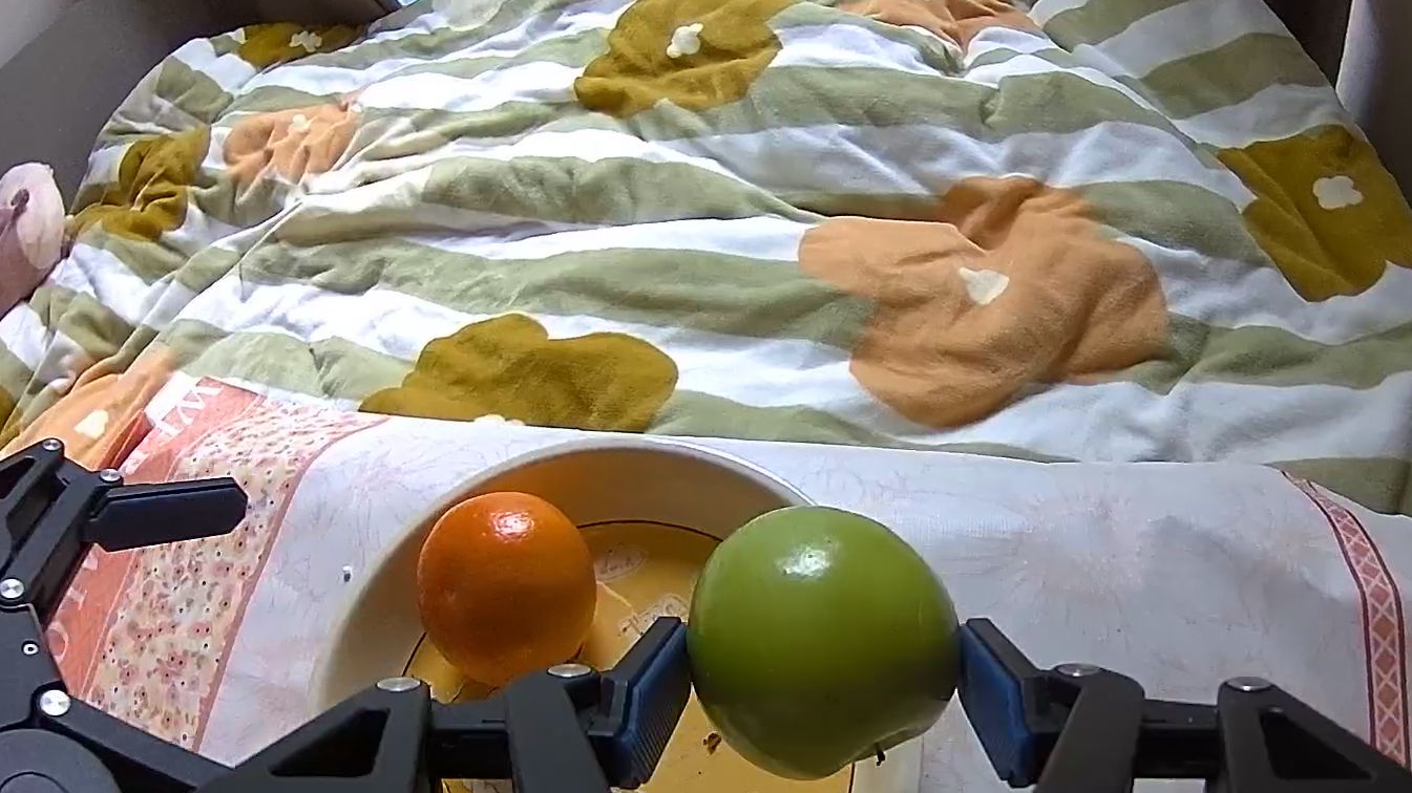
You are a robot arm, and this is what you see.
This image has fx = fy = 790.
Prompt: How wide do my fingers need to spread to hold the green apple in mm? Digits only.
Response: 45

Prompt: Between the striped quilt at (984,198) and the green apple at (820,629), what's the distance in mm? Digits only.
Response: 585

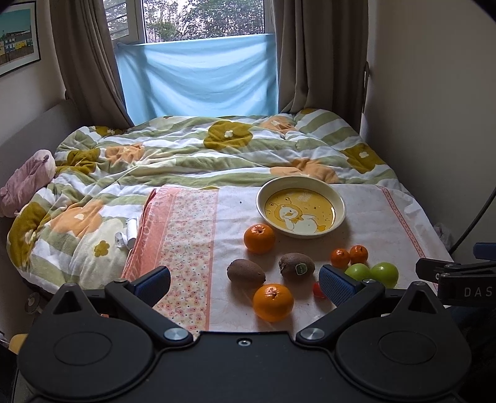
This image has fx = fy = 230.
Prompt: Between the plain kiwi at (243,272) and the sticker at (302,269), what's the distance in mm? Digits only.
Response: 98

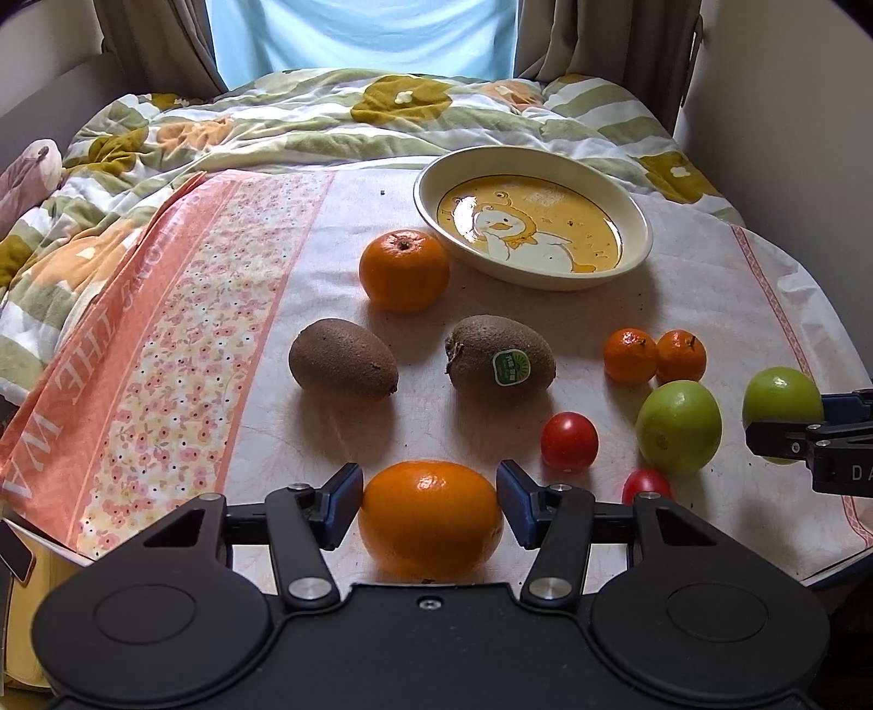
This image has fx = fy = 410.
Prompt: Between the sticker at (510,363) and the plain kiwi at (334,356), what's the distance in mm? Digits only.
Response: 92

